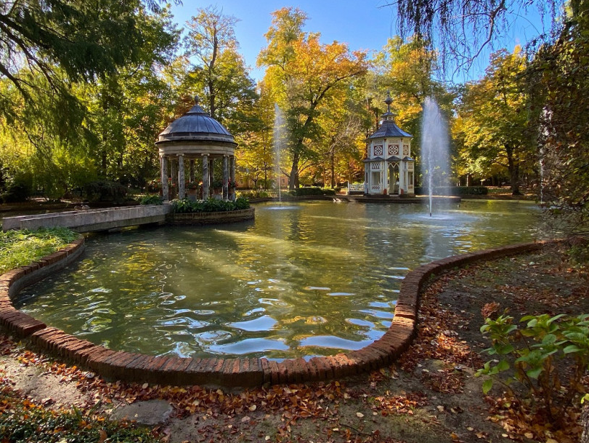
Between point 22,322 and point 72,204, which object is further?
point 72,204

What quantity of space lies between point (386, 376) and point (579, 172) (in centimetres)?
362

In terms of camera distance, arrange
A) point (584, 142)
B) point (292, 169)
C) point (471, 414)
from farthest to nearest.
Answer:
1. point (292, 169)
2. point (584, 142)
3. point (471, 414)

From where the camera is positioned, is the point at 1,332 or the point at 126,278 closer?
the point at 1,332

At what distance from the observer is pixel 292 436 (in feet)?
8.81

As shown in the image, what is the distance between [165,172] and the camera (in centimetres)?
1779

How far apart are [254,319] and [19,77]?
520 inches

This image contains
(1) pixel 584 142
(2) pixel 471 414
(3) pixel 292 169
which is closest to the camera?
(2) pixel 471 414

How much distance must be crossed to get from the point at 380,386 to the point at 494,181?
158ft

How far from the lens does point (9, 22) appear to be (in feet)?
33.7

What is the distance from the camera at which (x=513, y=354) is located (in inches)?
155

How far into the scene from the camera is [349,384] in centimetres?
340

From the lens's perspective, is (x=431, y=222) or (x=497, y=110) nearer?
(x=431, y=222)

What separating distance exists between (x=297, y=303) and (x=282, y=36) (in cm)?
3151

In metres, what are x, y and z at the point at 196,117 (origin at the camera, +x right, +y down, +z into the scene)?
(-4.76, -5.06, 17.58)

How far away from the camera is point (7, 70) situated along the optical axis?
38.0 feet

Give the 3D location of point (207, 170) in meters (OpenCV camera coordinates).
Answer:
(-4.19, -2.47, 17.62)

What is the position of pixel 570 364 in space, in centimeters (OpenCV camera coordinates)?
(243, 124, 371)

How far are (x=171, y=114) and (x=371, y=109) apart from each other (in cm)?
2182

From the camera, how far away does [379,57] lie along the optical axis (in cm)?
3492

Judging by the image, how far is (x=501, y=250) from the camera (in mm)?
8430

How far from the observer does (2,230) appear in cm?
895

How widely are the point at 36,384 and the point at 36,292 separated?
3.40m
